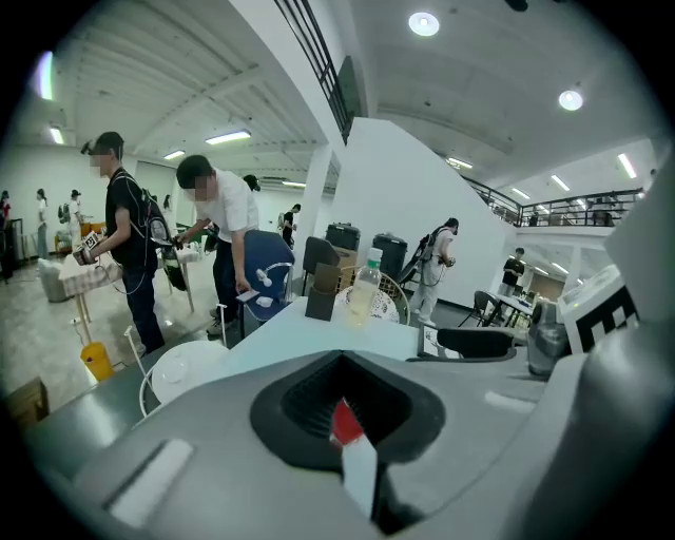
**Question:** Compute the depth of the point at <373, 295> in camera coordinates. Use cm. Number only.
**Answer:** 45.6

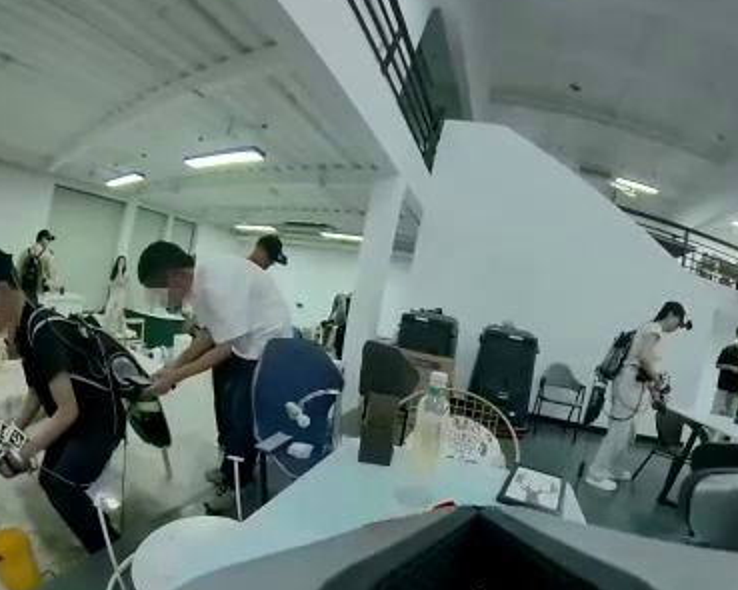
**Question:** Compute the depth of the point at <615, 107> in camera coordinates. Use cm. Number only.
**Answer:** 412.8

